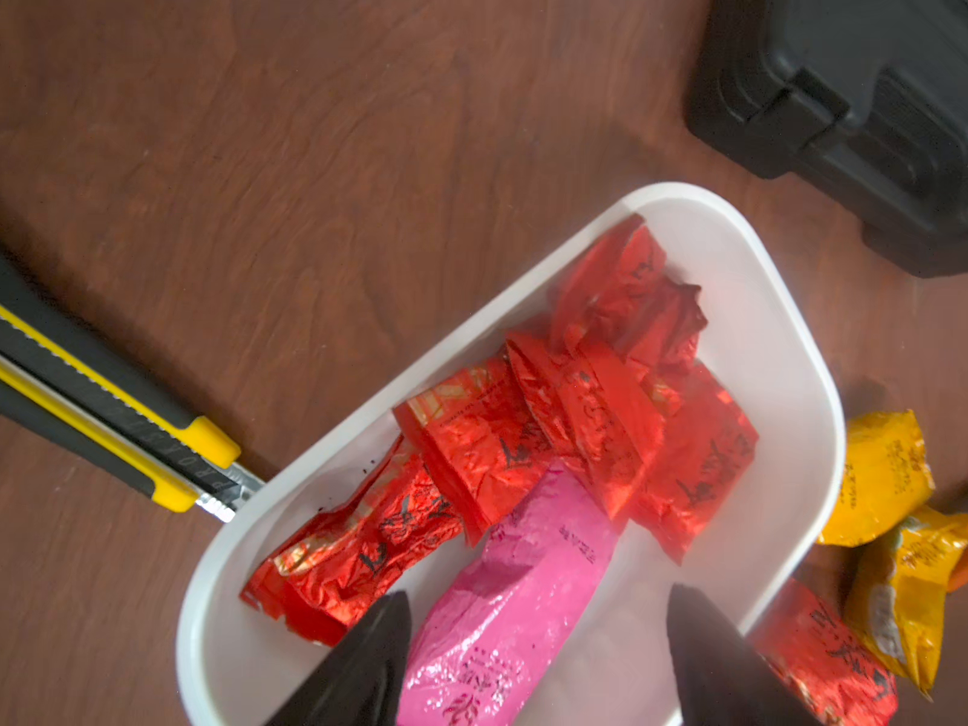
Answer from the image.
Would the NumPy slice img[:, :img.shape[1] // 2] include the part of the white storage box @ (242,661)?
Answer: yes
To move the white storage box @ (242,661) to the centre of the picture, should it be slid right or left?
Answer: right
